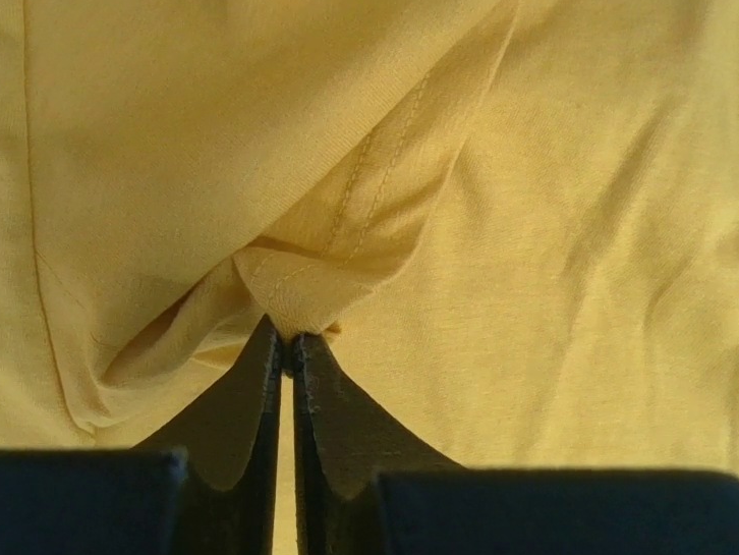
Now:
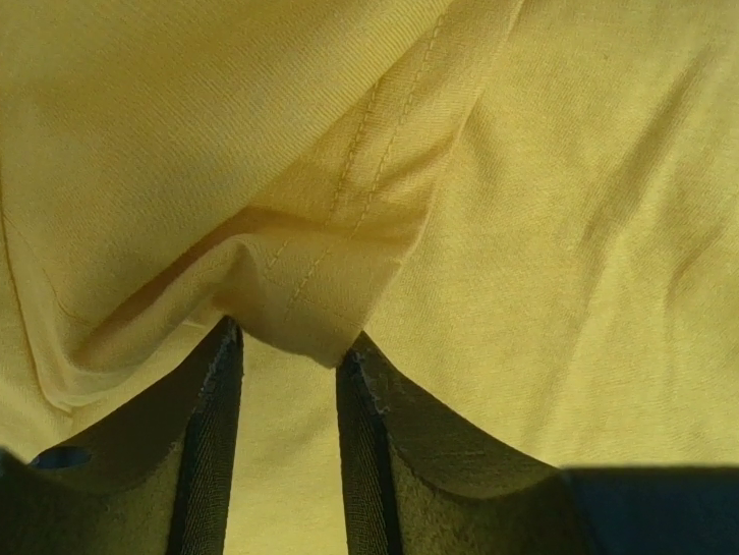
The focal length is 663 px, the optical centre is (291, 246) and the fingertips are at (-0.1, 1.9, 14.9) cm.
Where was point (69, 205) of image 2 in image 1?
[97, 243]
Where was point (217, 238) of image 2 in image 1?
[228, 268]
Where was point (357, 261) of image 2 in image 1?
[349, 289]
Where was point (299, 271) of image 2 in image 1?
[299, 298]
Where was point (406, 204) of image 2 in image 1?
[396, 239]
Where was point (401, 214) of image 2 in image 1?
[389, 248]
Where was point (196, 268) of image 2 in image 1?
[210, 296]
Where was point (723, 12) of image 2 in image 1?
[682, 66]
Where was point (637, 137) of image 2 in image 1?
[610, 177]
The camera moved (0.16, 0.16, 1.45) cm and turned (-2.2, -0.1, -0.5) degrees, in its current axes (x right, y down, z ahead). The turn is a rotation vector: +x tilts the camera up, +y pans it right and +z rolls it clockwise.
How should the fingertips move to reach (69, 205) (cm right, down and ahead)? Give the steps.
Match in image 1: (97, 243)
Lens distortion: small
Without the rotation = (97, 243) rotated by (2.2, 0.1, 0.5) degrees = (98, 216)
Disparity in x = 98 - 69 = 29 px
Pixels from centre = 98 - 291 = -193 px
Depth = (focal length * move right - pixels from centre * move ahead) / disparity = (663 * 0.16 - (-193) * 1.45) / 29 = (106.08 - (-279.85)) / 29 = 385.93 / 29 = 13.3 cm
Right of the camera = (x - centre x) * depth / focal length = (69 - 291) * 13.3 / 663 = -4.5 cm
Down from the camera = (y - centre y) * depth / focal length = (205 - 246) * 13.3 / 663 = -0.8 cm
Offset = (right, down, depth) - fingertips = (-4.5, -0.8, 13.3) - (-0.1, 1.9, 14.9) = (-4.4, -2.7, -1.6) cm
If I closed now, would that point be between the fingertips? no
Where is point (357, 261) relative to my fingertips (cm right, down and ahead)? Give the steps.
Match in image 1: (349, 289)
Lens distortion: small
Without the rotation = (349, 289) rotated by (2.2, 0.1, 0.5) degrees = (350, 264)
Disparity in x = 350 - 357 = -7 px, too small to triangulate
Depth ~ 15.0 cm
Right of the camera = (x - centre x) * depth / focal length = (357 - 291) * 15.0 / 663 = 1.5 cm
Down from the camera = (y - centre y) * depth / focal length = (261 - 246) * 15.0 / 663 = 0.3 cm
Offset = (right, down, depth) - fingertips = (1.5, 0.3, 15.0) - (-0.1, 1.9, 14.9) = (1.6, -1.6, 0.1) cm
If I closed now, would that point be between the fingertips? maybe
